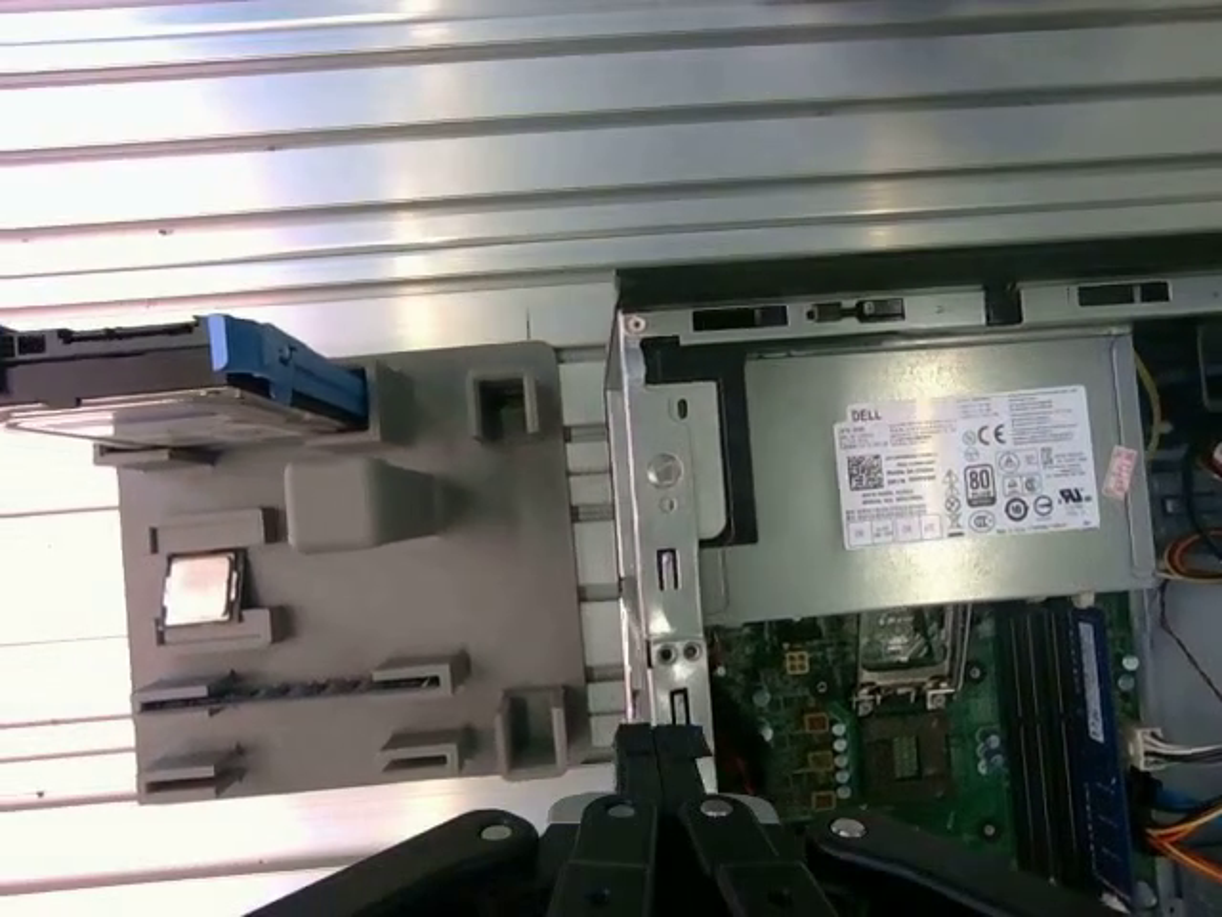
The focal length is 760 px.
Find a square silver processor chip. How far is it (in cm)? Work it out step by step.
Location: (201, 593)
Edge pixels: (165, 590), (239, 590)
Size in the image = 239 − 165 = 74 px
Physical size ≈ 3.5 cm
Distance from the camera = focal length × physical size ÷ size in the image = 760 × 3.5 ÷ 74 = 35.9 cm
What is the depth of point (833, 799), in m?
0.355
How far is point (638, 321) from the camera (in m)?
0.212
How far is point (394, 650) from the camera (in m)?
0.364
